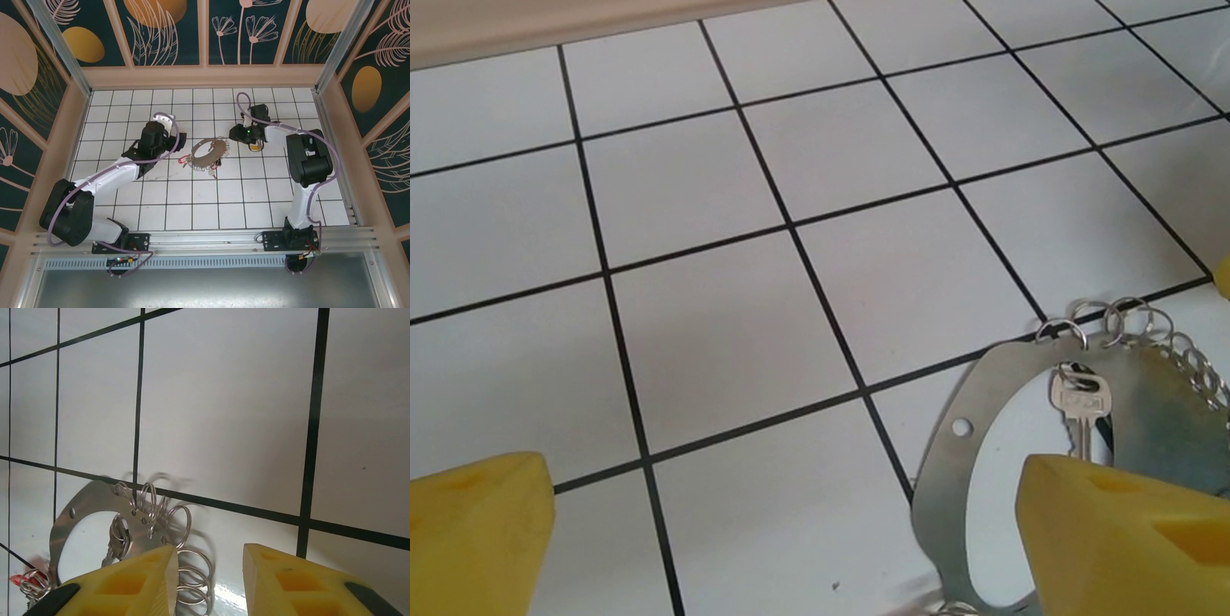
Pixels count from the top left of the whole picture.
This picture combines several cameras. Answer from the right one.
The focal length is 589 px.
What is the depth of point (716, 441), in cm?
25.2
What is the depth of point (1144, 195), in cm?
33.7
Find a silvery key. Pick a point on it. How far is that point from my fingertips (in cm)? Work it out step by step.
Where the fingertips would meet: at (786, 482), depth ~ 9.4 cm
Silvery key: at (1078, 402), depth ~ 26.4 cm
Forward = object depth - fingertip depth = 26.4 - 9.4 = 17.0 cm
Right of the fingertips ~ 13.5 cm
Down from the fingertips ~ 2.7 cm
Distance = sqrt(forward**2 + right**2 + down**2) = sqrt(17.0**2 + 13.5**2 + 2.7**2) = 21.9 cm
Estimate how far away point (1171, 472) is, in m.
0.248
